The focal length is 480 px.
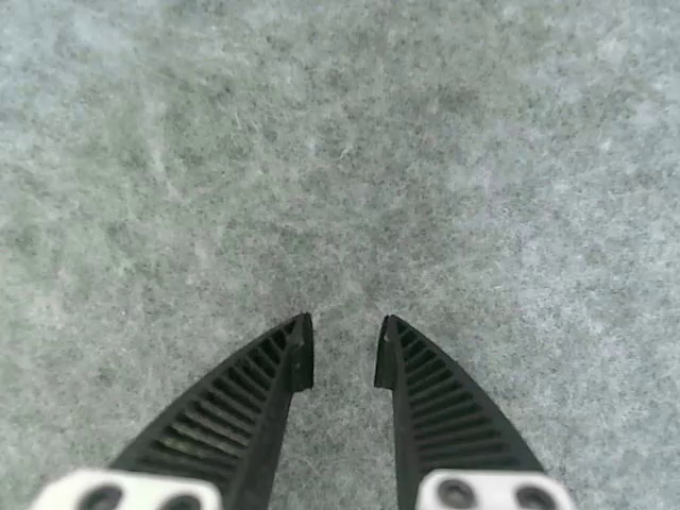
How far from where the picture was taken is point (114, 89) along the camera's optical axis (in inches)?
5.29

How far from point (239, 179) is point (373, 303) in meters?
0.051

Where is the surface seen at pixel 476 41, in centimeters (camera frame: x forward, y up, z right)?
(14.4, 6.1, 4.2)

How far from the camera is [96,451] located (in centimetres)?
12.7

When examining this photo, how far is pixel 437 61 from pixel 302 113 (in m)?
0.043

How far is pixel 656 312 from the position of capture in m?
0.143

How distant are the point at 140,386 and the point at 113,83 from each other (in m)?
0.083

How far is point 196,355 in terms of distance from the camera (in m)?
0.131

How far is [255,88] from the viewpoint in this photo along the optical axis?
0.451ft

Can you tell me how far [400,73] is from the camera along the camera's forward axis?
0.141 meters

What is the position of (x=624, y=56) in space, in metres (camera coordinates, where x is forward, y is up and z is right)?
(0.147, 0.059, 0.088)

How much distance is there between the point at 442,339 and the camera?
0.137m

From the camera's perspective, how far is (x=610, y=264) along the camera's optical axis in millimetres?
143

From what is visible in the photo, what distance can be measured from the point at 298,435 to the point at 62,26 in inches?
5.15

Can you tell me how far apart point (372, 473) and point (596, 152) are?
113 millimetres

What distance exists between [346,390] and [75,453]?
73mm

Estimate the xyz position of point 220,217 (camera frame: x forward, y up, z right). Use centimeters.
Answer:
(13.4, 0.9, -3.2)

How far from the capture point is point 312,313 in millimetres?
135
